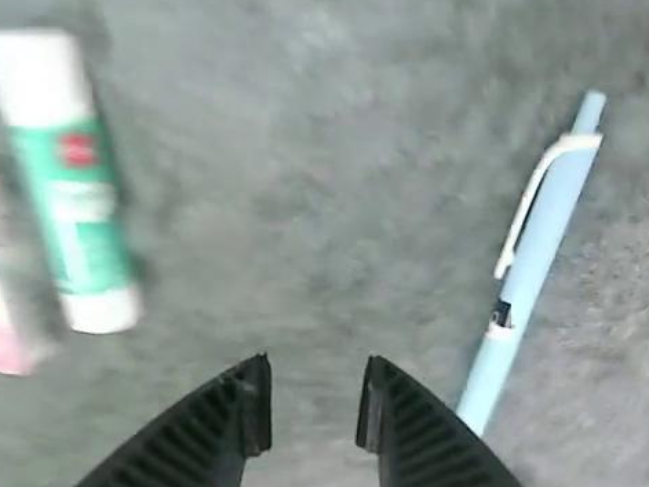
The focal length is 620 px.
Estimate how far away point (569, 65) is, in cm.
17.4
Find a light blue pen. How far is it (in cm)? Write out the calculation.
Pixel: (527, 266)
Opposite edges: (503, 249), (549, 268)
Span in the image = √((549 - 503)² + (268 - 249)²) = 50 px
Physical span ≈ 1.5 cm
Depth = focal length × physical span / span in the image = 620 × 1.5 / 50 = 18.6 cm
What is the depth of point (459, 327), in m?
0.208
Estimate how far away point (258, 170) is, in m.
0.186
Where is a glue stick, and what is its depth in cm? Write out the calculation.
Pixel: (58, 177)
Opposite edges: (24, 29), (120, 332)
Span in the image = √((120 - 24)² + (332 - 29)²) = 318 px
Physical span ≈ 8.6 cm
Depth = focal length × physical span / span in the image = 620 × 8.6 / 318 = 16.8 cm
